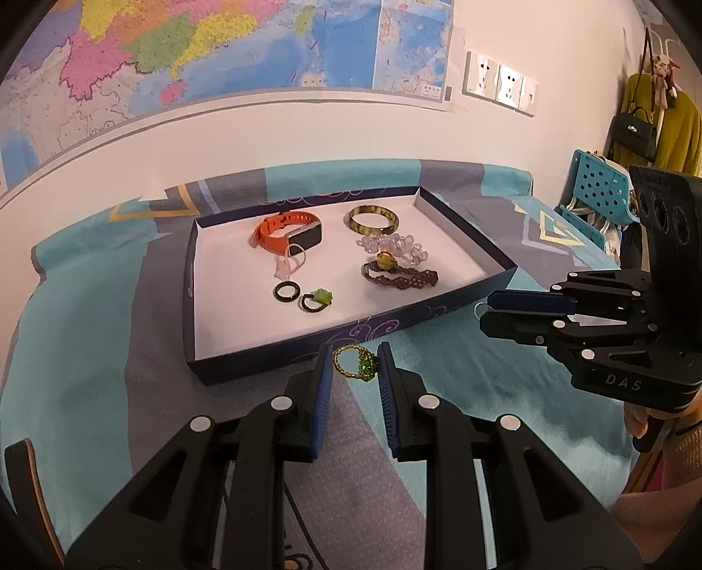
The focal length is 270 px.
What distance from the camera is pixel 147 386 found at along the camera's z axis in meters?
0.146

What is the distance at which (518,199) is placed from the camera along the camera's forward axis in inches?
18.26

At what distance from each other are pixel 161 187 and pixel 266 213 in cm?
17.4

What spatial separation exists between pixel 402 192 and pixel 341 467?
0.328 metres

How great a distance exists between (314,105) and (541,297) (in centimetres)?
35.0

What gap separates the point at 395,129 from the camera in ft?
1.237

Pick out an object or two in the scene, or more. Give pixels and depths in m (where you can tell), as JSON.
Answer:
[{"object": "blue perforated chair", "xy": [601, 193]}, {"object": "dark blue tray", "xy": [307, 349], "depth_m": 0.174}, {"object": "green-stone ring", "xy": [317, 299]}, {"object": "clear bead bracelet", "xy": [397, 242]}, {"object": "purple beaded bracelet", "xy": [402, 277]}, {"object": "orange watch", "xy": [288, 231]}]

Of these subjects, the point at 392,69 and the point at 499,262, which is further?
the point at 392,69

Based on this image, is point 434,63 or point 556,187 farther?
point 556,187

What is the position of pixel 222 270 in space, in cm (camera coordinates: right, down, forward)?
(-12.7, -1.2, 24.2)

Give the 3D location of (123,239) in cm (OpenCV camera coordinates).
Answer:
(-32.5, -6.2, 27.7)

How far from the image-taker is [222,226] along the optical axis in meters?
0.274

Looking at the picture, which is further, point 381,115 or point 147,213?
point 381,115

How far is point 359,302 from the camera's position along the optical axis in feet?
0.748

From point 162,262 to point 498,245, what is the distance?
1.340ft

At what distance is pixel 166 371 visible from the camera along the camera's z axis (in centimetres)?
15.9

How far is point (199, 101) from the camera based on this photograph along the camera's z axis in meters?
0.242

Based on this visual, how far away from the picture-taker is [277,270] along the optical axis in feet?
0.785
